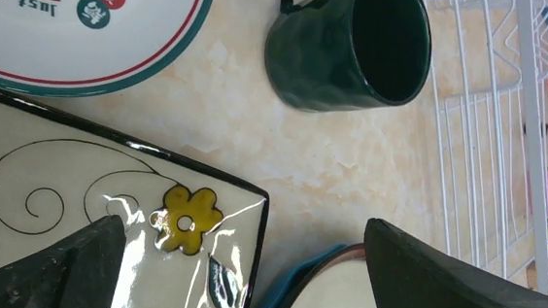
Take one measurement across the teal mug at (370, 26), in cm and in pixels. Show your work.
Physical size ~ 10.9 cm
Endpoints: (272, 26), (428, 26)
Apparent size = 428 - 272 = 156 px
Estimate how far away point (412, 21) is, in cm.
29.3
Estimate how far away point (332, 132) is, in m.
0.361
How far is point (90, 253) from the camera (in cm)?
11.9
